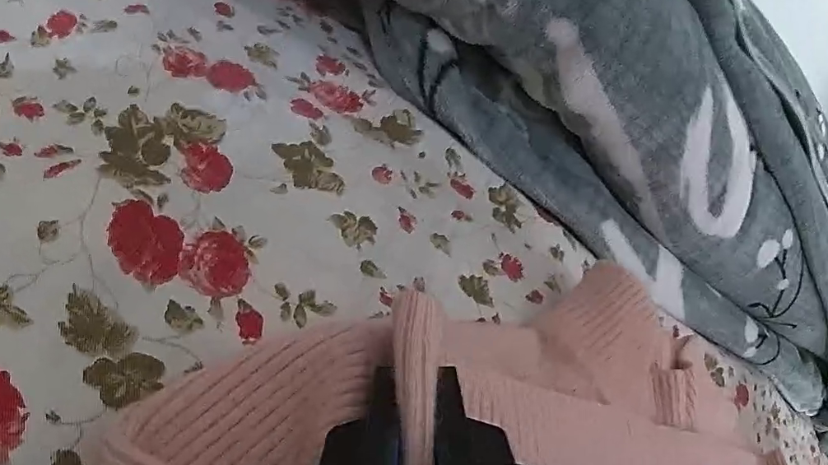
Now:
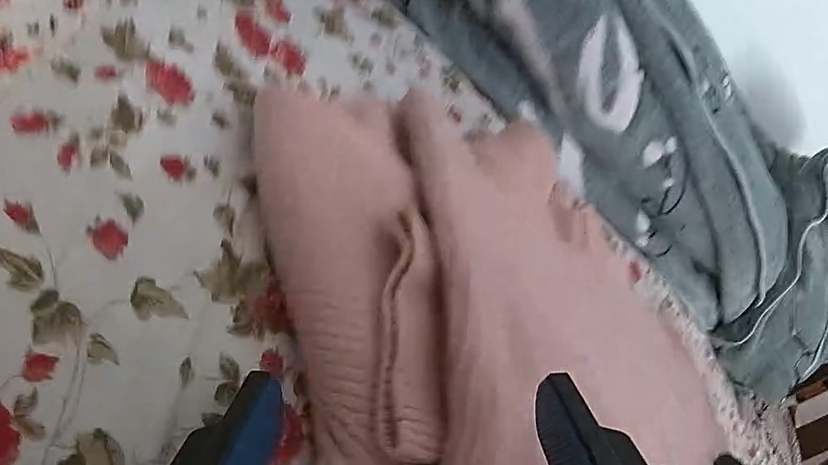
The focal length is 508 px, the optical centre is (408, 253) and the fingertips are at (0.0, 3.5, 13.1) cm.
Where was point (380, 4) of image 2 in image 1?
[391, 107]
